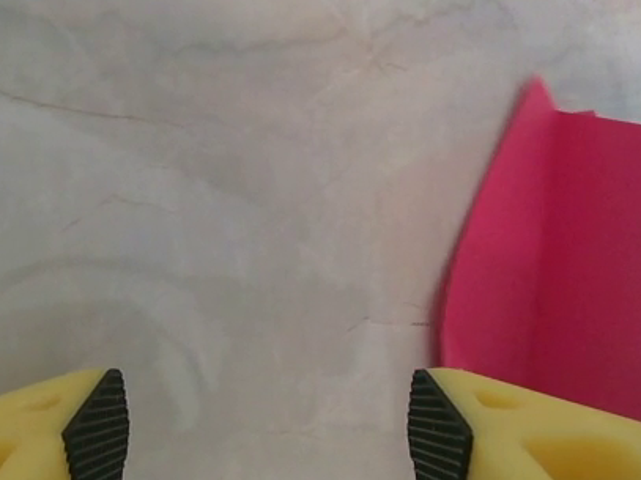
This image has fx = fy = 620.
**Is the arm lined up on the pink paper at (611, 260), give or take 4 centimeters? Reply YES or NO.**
NO

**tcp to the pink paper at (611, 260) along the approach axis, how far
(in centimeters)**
The forward offset of the pink paper at (611, 260) from the gripper's fingertips along the tool axis is 8.3 centimeters.

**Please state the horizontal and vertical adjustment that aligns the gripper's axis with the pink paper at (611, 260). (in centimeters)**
To line the gripper up with the pink paper at (611, 260) in its own frame, it should move 10.3 centimeters to the right and 3.2 centimeters down.

